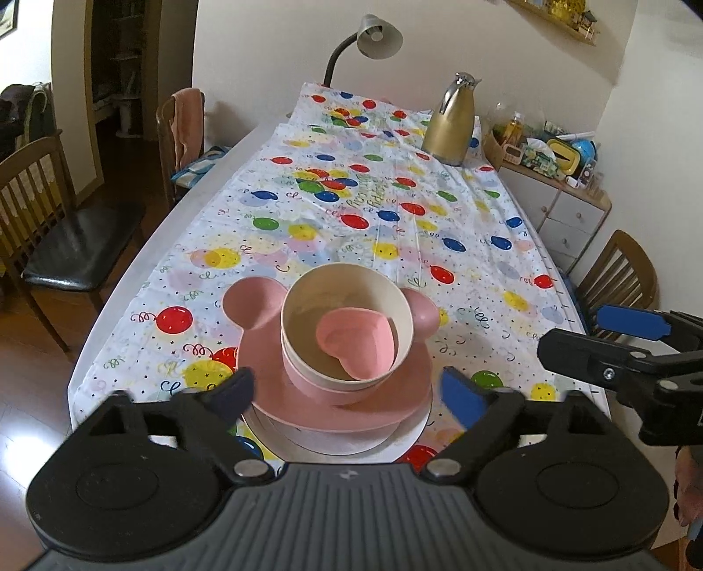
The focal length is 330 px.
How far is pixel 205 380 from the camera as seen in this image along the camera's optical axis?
33.4 cm

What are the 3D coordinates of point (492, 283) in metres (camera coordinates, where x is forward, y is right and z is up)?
(0.553, 0.259, 0.018)

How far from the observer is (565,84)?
101.7 centimetres

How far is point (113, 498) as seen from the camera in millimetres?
41

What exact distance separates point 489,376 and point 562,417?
0.37 m

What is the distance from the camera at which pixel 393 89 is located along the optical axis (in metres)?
1.17

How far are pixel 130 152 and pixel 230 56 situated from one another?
5.989ft

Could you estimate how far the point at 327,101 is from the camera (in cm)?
103.2

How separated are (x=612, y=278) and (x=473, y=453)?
4.712ft

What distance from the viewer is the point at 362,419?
0.31 metres

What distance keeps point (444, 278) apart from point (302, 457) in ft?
1.23

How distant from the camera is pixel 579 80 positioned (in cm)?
98.3

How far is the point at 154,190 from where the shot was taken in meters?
1.87

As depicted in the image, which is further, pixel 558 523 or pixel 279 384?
pixel 279 384

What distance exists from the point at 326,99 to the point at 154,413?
47.28 inches

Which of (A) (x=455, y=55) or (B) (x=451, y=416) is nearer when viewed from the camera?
(B) (x=451, y=416)

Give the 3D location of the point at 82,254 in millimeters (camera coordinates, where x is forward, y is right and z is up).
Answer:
(815, -868, 127)

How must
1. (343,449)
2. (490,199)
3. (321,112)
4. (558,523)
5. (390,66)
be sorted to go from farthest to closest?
(390,66)
(321,112)
(490,199)
(343,449)
(558,523)

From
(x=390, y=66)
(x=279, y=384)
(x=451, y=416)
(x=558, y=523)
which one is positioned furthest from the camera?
(x=390, y=66)

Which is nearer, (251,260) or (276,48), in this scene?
(251,260)

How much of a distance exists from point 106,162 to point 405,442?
3040 mm

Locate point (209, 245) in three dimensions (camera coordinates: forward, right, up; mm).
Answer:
(487, -220, 76)

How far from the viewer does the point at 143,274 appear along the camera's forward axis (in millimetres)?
420
